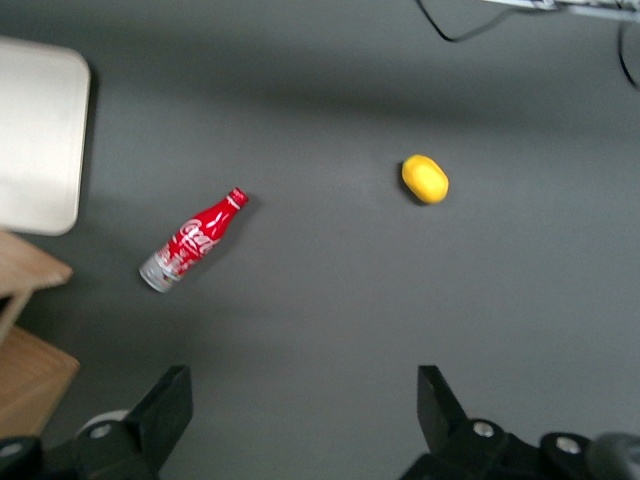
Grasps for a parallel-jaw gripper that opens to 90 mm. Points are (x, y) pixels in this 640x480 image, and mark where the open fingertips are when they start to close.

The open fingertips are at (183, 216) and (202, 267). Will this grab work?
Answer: Yes

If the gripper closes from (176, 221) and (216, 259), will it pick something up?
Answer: Yes

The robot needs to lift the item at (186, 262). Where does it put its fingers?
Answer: [[180, 221], [214, 256]]

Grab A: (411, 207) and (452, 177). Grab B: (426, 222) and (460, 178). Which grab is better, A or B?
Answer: A

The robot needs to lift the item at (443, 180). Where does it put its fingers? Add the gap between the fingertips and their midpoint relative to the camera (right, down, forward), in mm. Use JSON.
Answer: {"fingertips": [[403, 198], [441, 161]], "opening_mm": 86, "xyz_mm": [157, -97, 618]}

